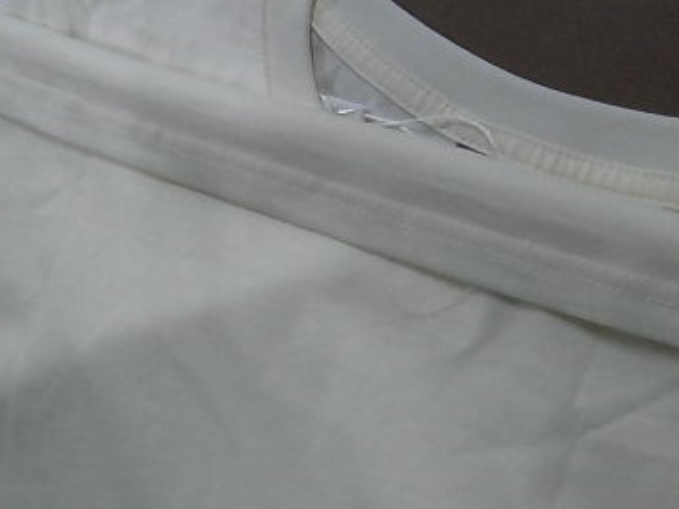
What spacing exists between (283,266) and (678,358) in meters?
0.136

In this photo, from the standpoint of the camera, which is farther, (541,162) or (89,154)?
(89,154)

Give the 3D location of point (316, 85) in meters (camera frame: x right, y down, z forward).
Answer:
(-0.009, -0.063, 0.327)

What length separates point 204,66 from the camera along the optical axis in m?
0.342

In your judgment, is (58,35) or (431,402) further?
(58,35)

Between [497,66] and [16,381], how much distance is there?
23.7cm

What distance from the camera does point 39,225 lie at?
371 mm

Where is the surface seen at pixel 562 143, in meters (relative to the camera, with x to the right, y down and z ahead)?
(0.072, -0.037, 0.296)

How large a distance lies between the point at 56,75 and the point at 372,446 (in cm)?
19.8

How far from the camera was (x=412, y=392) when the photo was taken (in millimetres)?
312

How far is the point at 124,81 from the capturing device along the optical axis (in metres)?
0.351

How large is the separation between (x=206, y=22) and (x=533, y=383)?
18.0 centimetres

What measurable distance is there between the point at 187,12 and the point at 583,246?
6.87 inches

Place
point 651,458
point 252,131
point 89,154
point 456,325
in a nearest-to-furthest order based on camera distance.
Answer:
point 651,458, point 456,325, point 252,131, point 89,154

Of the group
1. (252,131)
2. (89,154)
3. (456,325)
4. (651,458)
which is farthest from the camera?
(89,154)

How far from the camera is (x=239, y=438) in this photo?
337 mm

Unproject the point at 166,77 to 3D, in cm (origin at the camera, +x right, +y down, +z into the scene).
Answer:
(-6.9, -7.0, 34.5)

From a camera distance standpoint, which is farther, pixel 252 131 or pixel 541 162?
pixel 252 131

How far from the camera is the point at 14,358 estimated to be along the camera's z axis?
1.237 ft

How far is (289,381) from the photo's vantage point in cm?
33.0

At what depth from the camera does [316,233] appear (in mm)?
325

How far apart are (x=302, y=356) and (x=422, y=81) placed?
10.8 centimetres

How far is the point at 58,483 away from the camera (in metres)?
0.364
